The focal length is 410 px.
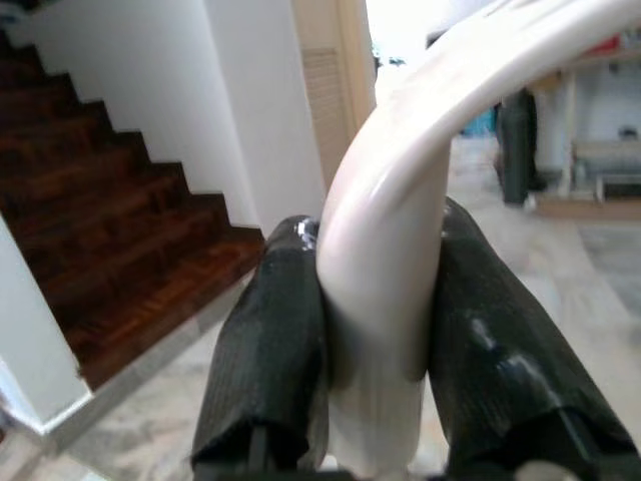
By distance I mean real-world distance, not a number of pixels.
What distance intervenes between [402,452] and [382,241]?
59 millimetres

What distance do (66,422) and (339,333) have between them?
4.286ft

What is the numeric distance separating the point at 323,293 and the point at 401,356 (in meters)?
0.018

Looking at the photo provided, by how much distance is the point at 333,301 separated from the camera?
66 mm

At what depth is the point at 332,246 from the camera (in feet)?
0.202

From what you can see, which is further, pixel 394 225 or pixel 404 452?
pixel 404 452

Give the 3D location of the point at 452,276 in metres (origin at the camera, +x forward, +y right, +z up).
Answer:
(0.065, 0.021, -0.007)

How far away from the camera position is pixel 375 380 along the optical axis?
0.241 ft

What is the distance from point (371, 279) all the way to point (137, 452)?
1216 mm

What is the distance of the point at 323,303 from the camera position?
0.218 feet

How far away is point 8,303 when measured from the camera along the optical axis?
96.0 centimetres

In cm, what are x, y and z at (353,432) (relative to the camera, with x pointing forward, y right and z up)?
(8.1, 0.6, -4.0)

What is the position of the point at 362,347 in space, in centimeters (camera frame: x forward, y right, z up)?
(7.0, 0.7, -1.9)

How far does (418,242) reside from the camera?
58mm

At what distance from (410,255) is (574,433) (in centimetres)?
5.2

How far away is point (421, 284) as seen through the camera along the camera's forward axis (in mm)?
63

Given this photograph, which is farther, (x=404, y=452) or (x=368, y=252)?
(x=404, y=452)

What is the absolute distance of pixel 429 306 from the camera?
67 mm

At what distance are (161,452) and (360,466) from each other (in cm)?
114.0

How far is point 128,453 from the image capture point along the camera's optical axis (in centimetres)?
103.4
